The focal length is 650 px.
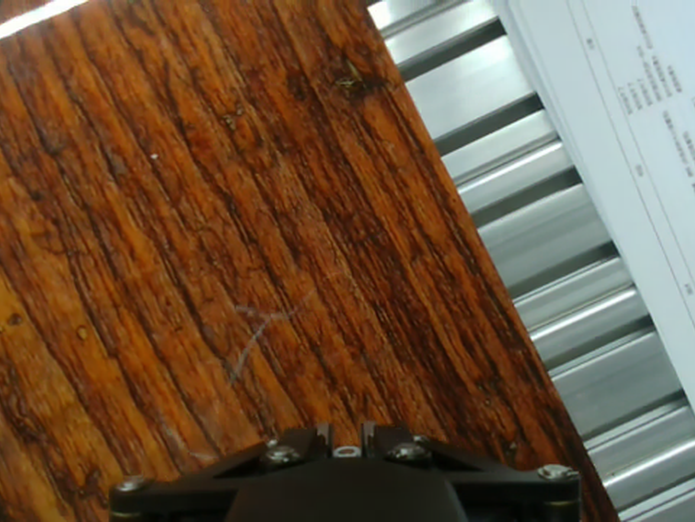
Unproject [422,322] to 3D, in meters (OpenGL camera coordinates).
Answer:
(0.036, -0.029, -0.313)

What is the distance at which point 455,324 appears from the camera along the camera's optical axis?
31.2 centimetres

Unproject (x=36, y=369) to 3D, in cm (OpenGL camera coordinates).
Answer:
(-14.9, -5.2, -31.8)

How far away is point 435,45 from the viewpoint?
30.8 cm

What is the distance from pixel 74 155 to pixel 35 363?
101mm

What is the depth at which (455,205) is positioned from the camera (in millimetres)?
310

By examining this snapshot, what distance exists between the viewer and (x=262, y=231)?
0.313 meters

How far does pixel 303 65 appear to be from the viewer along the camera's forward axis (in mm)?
310

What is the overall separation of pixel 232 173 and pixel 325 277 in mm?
67

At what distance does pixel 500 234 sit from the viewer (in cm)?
31.1

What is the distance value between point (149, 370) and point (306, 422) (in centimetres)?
7.9

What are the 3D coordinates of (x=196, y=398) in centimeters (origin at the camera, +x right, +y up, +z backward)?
(-7.3, -6.6, -31.6)

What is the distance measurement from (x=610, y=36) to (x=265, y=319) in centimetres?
20.9

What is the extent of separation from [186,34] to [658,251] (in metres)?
0.245

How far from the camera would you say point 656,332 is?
0.311 m

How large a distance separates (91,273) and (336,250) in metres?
0.117

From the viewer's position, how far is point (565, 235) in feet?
1.017

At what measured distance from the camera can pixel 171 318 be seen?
1.032 feet
